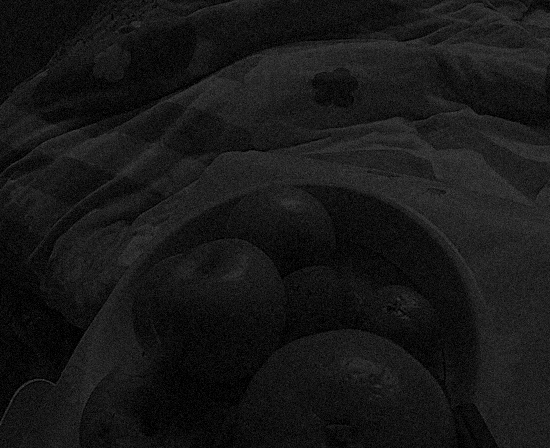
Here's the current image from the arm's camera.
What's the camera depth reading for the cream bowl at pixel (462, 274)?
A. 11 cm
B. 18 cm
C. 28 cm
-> B.
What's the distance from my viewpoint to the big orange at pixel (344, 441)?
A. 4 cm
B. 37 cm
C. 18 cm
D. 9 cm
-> D.
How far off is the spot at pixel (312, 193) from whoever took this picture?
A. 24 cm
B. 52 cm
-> A.
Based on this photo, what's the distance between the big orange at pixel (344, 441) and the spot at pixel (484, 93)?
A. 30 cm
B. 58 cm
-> B.
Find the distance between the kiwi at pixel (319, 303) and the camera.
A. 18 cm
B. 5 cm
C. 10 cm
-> A.
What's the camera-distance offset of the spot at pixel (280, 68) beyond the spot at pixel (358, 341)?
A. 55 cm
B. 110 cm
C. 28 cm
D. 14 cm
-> A.
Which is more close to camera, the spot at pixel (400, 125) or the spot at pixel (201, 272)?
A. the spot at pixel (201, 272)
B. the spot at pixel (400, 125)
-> A.
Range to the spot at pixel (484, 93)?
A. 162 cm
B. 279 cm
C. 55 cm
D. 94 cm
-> C.
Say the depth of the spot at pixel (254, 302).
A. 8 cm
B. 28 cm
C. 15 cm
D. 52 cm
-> C.
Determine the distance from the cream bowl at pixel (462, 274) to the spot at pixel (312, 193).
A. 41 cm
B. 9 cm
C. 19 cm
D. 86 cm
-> B.
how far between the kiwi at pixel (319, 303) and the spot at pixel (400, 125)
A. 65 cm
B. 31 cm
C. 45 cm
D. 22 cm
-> C.
